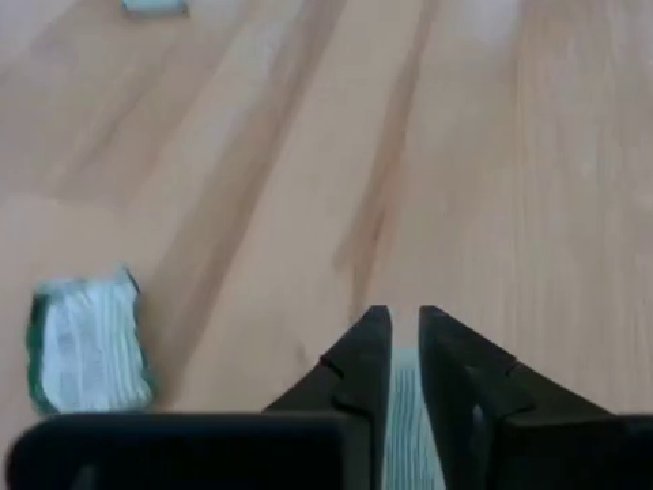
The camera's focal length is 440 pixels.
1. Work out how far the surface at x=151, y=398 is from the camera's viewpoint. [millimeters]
130 millimeters
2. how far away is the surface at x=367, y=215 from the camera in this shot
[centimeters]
16.3 centimeters
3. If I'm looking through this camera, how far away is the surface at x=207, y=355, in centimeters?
13.7 centimeters
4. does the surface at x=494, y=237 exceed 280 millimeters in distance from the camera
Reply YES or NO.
NO
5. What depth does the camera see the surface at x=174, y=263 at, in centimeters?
15.6 centimeters
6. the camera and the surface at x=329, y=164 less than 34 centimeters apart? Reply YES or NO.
YES
